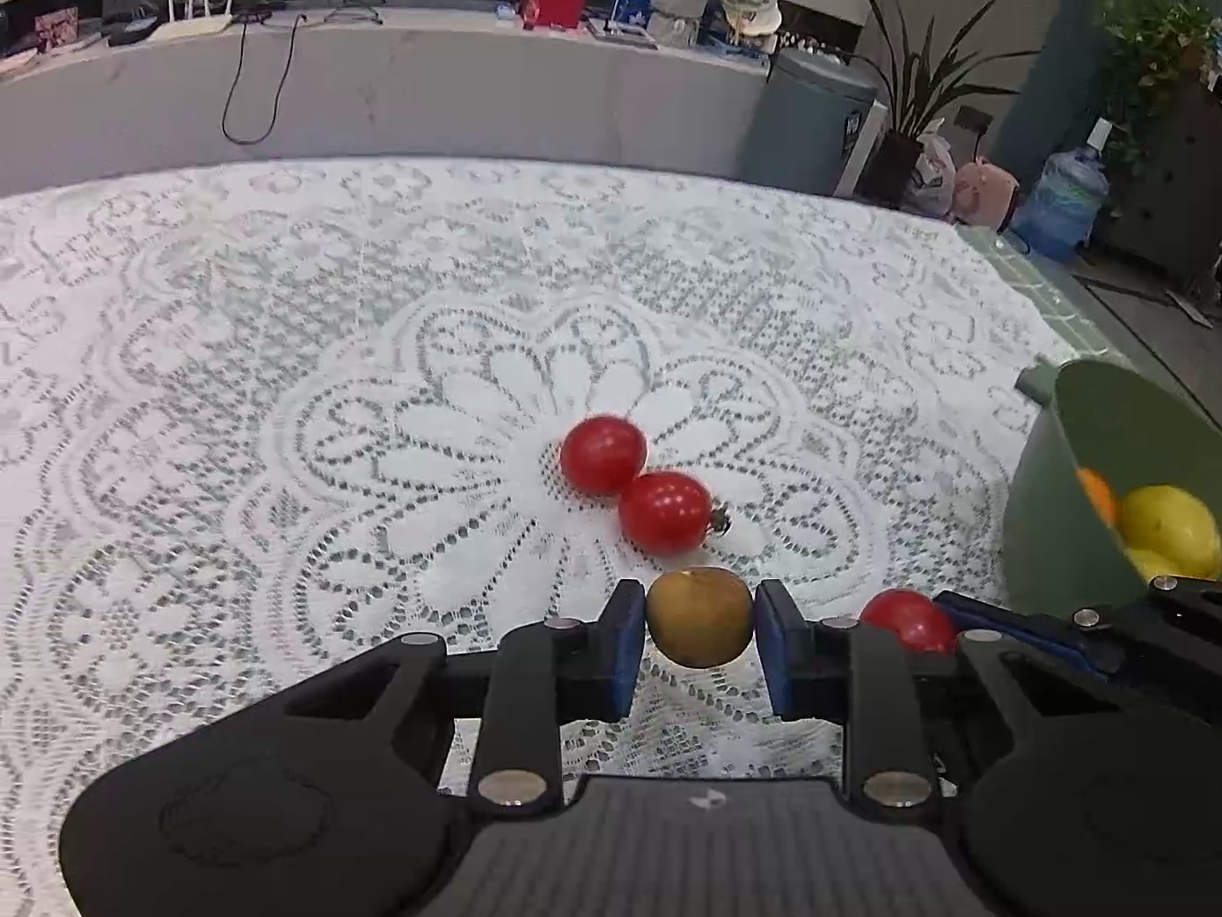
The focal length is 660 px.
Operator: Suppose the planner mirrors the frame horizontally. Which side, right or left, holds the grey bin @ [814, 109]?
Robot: left
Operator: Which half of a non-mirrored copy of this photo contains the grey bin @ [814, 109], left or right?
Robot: right
